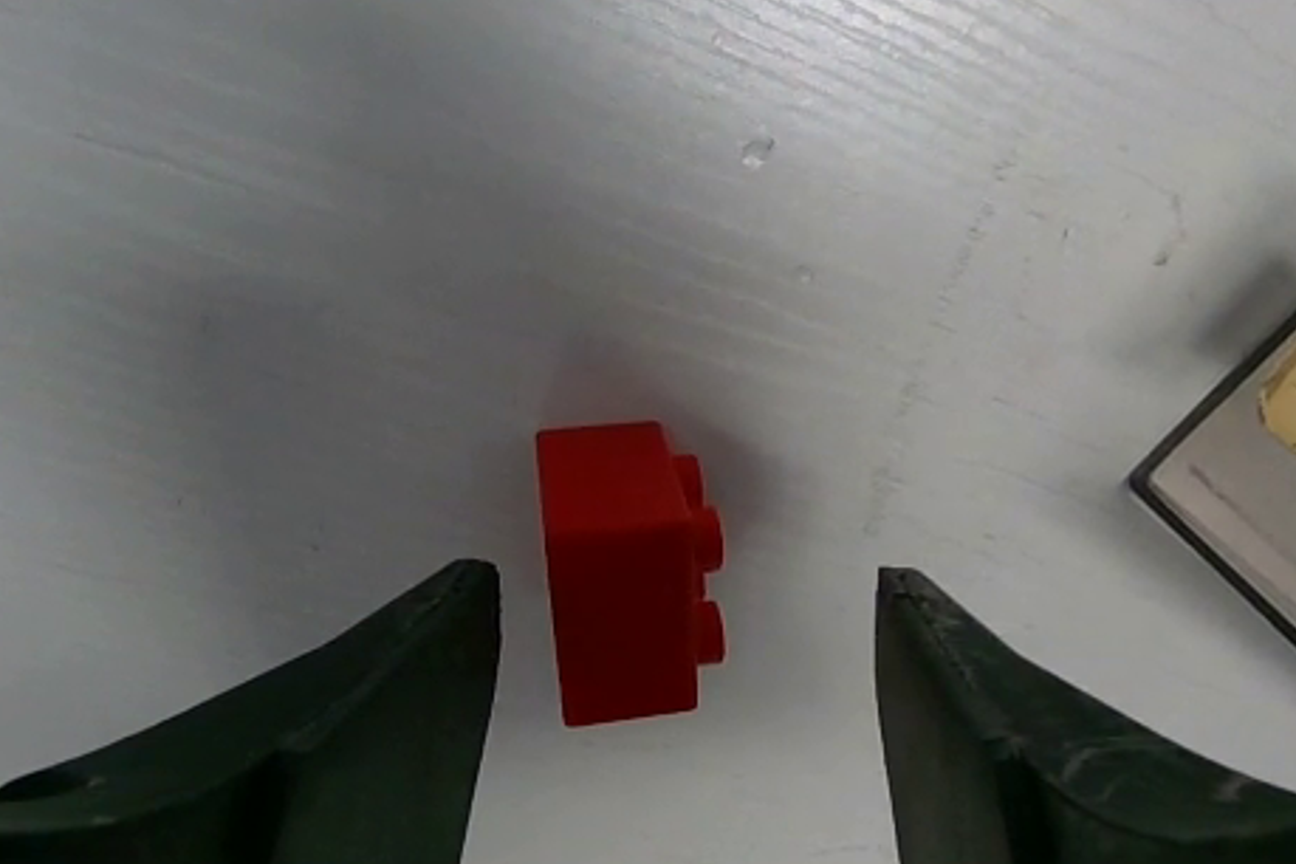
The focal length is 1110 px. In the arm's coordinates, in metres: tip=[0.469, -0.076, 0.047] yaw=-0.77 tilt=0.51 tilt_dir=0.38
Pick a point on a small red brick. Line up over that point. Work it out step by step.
Small red brick: at (622, 574)
Where the gripper would land: (681, 589)
Gap right in the image ~ -0.008 m
Gap up in the image ~ 0.004 m
Image right, in the arm's axes = (cos(yaw), sin(yaw)) = (cos(-0.77), sin(-0.77)) = (0.718, -0.696)
Image up, in the arm's axes = (-sin(yaw), cos(yaw)) = (0.696, 0.718)
Move = gap right * image right + gap up * image up = -0.008 * (0.718, -0.696) + 0.004 * (0.696, 0.718) = (-0.003, 0.008) m
New position = tip + move = (0.469, -0.076) + (-0.003, 0.008) = (0.466, -0.068) m
Distance to move = sqrt((-0.003)**2 + 0.008**2) = 0.009 m
Lined up before moving (within 0.02 m)? 0.009 < 0.02, so yes
